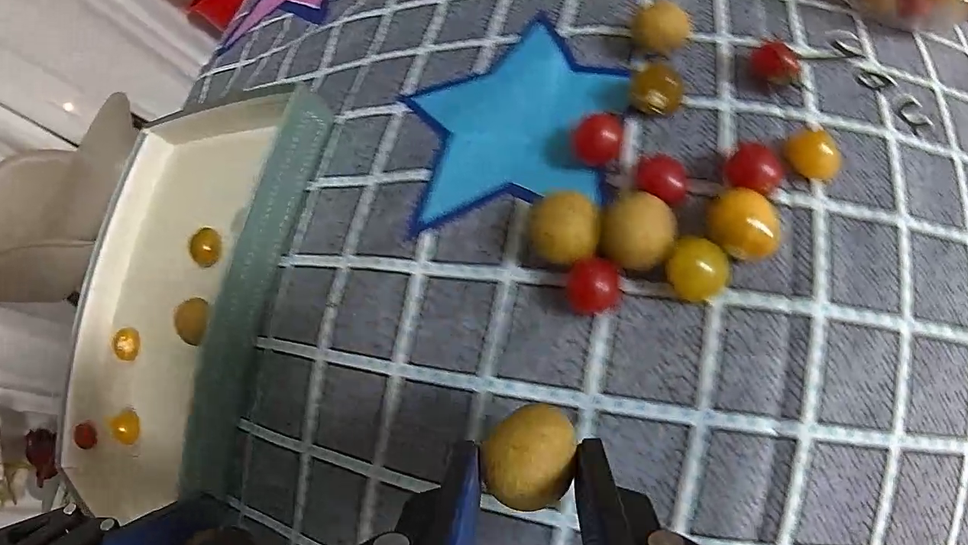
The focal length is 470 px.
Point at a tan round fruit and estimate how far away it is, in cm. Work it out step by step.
Position in the image: (529, 449)
Edges: (523, 407), (536, 509)
Apparent size = √((536 - 523)² + (509 - 407)²) = 103 px
True size ≈ 2.6 cm
Distance from the camera = focal length × true size / apparent size = 470 × 2.6 / 103 = 11.9 cm
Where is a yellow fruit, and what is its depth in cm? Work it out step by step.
Position in the image: (564, 228)
Edges: (564, 191), (564, 264)
Apparent size = 264 - 191 = 73 px
True size ≈ 2.6 cm
Distance from the camera = focal length × true size / apparent size = 470 × 2.6 / 73 = 16.7 cm
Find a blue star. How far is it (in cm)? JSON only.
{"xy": [504, 124], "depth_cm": 19.4}
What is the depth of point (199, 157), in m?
0.266
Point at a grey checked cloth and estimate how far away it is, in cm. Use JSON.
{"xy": [899, 403], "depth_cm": 12.8}
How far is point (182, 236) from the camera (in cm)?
24.9
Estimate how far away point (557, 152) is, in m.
0.184
